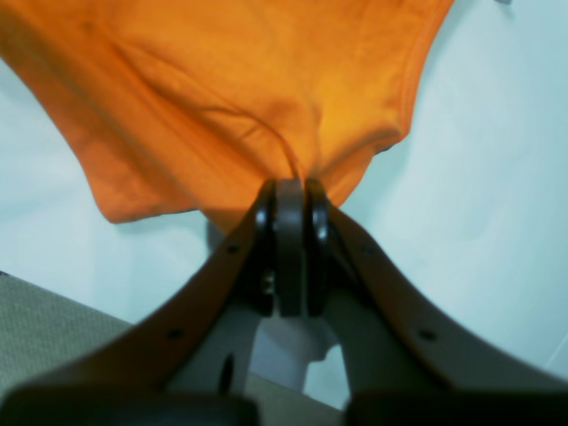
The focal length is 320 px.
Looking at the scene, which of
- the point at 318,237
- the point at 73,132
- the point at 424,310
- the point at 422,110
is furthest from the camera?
the point at 422,110

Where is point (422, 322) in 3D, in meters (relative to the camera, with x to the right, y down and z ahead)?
(0.026, 0.020, 0.059)

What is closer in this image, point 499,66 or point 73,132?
point 73,132

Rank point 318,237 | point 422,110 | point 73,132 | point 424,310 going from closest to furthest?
point 424,310 < point 318,237 < point 73,132 < point 422,110

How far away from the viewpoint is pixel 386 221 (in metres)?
0.195

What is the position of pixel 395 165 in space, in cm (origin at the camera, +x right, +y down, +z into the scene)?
(6.6, -2.8, 18.9)

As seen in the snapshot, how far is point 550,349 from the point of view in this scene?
0.908 ft

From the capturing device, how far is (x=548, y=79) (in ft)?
0.685

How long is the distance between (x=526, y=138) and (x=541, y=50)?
0.056 m

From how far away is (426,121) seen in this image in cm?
18.8

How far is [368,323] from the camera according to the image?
6.9 centimetres

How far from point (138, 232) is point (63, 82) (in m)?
0.068

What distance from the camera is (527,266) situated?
0.802ft

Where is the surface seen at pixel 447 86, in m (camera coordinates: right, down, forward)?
(0.096, -0.075, 0.187)

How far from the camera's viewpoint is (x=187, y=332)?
58mm

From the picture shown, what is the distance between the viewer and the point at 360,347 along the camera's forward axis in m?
0.074

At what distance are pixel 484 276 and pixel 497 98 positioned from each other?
0.124m

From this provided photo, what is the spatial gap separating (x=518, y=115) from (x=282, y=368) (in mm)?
224

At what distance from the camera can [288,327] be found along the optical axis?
0.193m

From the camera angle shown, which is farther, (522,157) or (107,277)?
(522,157)

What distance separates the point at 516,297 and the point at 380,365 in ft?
0.817

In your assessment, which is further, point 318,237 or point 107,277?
point 107,277

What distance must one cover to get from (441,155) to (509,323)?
161 mm
